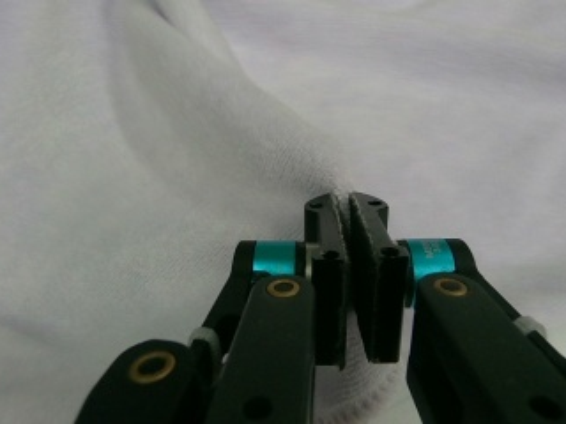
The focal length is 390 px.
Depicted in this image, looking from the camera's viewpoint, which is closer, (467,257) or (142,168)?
(467,257)

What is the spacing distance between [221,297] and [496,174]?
136 mm

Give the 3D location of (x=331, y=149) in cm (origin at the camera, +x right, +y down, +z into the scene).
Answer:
(1.8, -2.3, 14.3)

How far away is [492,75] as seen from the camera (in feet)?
0.605

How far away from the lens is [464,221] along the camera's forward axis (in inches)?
5.94

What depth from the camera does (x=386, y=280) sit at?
0.077m

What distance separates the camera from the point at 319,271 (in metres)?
0.080

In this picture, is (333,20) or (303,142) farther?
(333,20)

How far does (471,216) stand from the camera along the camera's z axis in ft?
0.498

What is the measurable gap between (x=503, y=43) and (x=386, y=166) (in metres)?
0.104

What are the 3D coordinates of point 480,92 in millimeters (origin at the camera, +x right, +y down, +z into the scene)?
(95, -57, 179)

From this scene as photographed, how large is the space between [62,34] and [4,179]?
0.277 ft

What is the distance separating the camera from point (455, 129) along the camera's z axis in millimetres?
170

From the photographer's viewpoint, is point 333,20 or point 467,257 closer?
point 467,257

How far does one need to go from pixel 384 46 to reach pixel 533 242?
0.117m

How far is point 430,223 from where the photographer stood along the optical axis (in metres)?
0.150

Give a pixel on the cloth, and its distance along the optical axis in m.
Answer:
(460, 106), 0.176 m

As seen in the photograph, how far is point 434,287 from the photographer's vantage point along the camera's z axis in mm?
68
